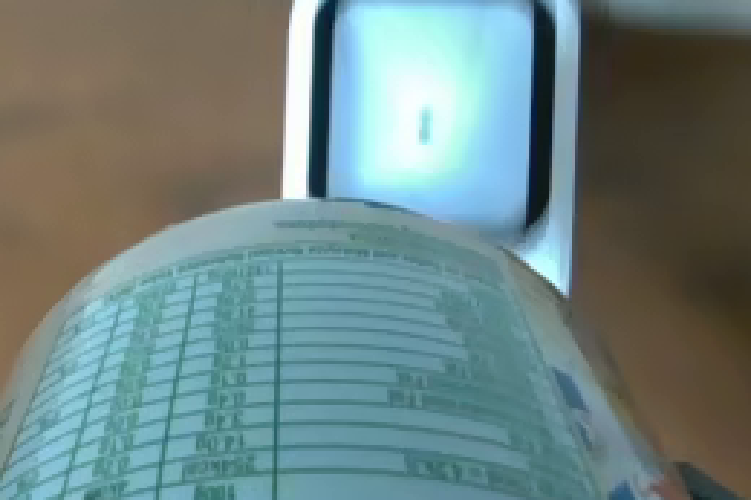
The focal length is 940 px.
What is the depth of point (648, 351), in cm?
33.1
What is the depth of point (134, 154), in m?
0.374
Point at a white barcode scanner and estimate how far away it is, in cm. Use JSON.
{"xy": [431, 27], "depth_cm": 28.0}
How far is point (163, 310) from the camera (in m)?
0.084
